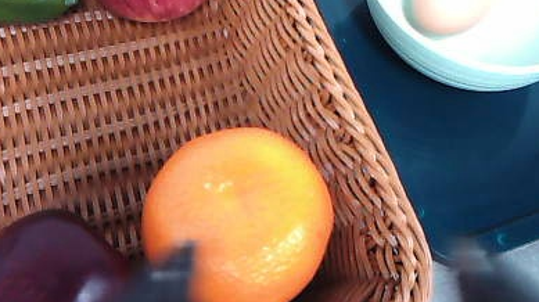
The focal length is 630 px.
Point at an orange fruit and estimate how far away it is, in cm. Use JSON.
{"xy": [240, 191], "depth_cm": 23.9}
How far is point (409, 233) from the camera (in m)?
0.249
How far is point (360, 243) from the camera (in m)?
0.263
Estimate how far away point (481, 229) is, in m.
0.322
